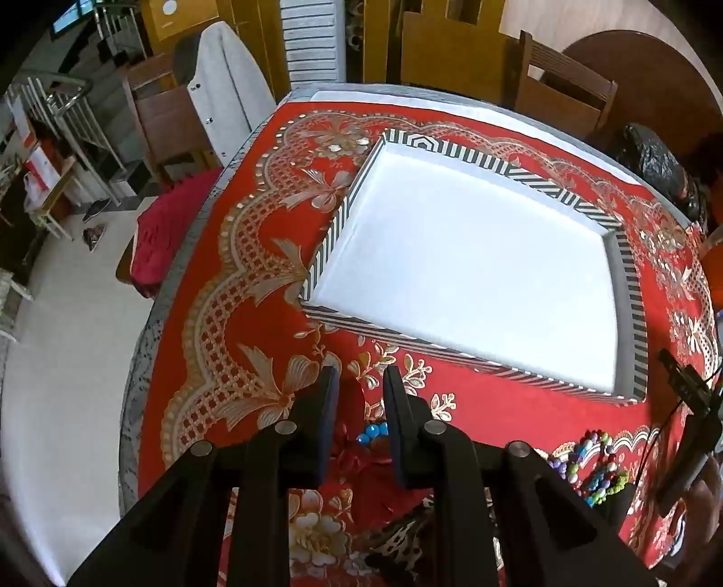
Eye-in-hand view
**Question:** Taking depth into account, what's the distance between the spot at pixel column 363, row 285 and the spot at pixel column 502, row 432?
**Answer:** About 16.4 cm.

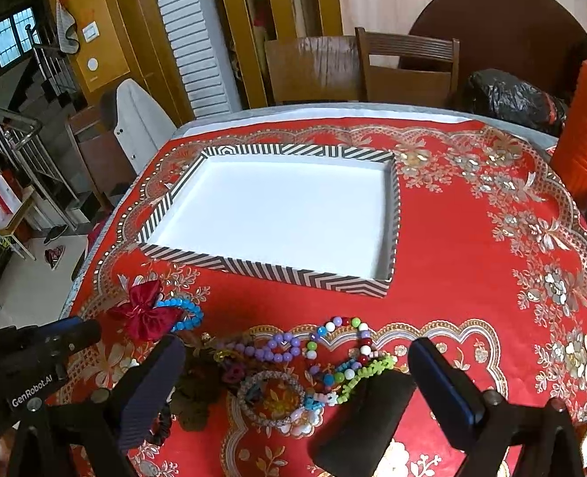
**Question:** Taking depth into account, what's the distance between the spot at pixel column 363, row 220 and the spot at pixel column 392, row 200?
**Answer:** About 5.0 cm.

